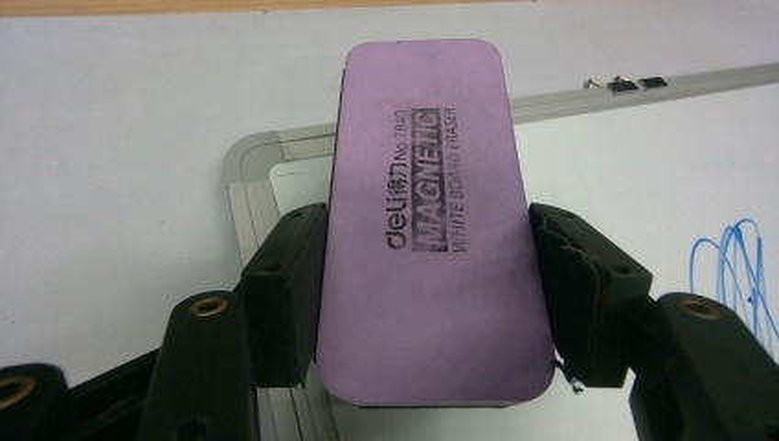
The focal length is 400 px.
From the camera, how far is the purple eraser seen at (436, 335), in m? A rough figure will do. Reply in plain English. The estimated depth of the purple eraser seen at (436, 335) from the camera is 0.08 meters.
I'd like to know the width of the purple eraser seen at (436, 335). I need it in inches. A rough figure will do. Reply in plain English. The purple eraser seen at (436, 335) has a width of 2 inches.
